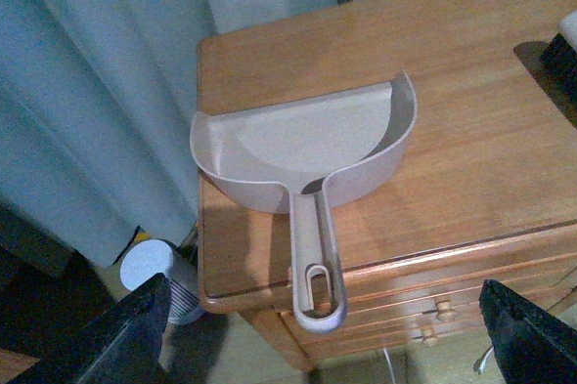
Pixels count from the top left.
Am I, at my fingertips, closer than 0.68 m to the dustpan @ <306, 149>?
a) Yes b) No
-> a)
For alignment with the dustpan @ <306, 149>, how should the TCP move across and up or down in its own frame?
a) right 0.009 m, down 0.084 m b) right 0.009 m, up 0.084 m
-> a)
